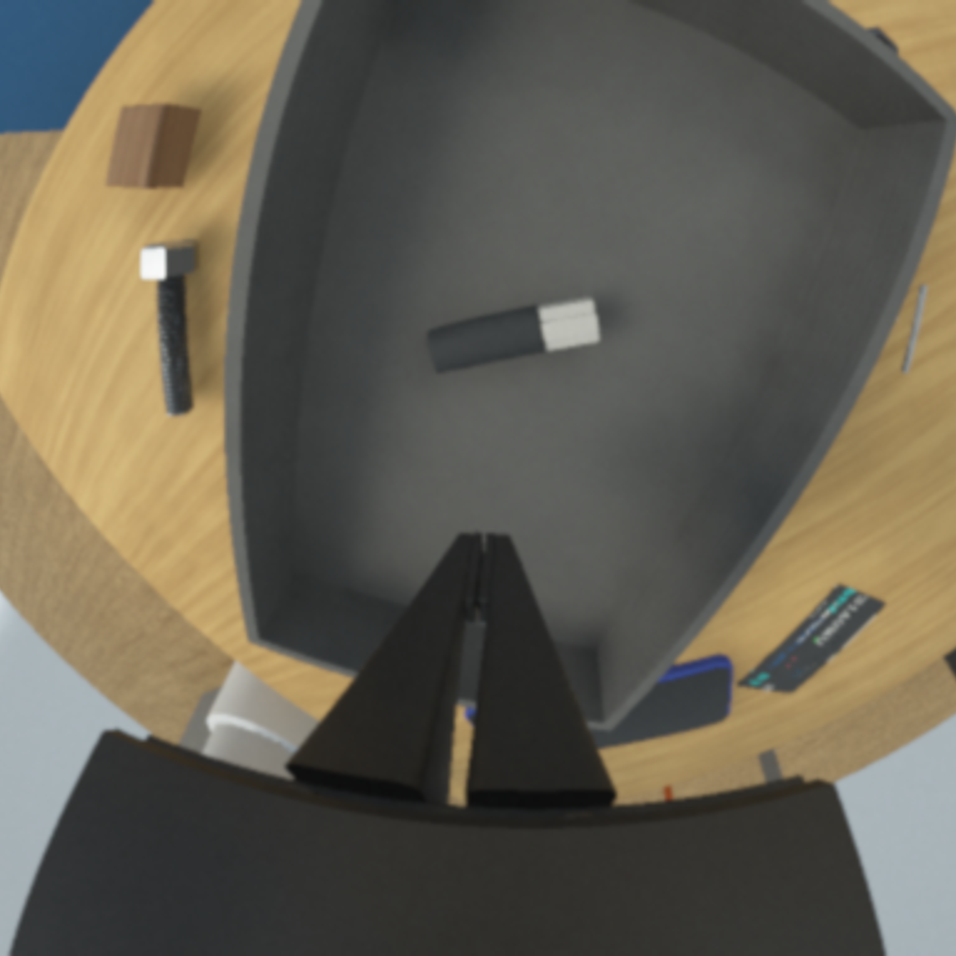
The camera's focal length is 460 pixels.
1. With 4 cm more along my pointing direction, would I still be short of the bolt?
Nope.
2. With 2 cm more along my pointing direction, would I still be short of the driver bit?
Yep.
3. With 1 cm more along my pointing direction, would I still be short of the plug?
Yep.
4. With 6 cm more along my pointing direction, would I still be short of the card?
Nope.
5. With 10 cm more along my pointing direction, would I still be short of point (158, 534)?
Nope.
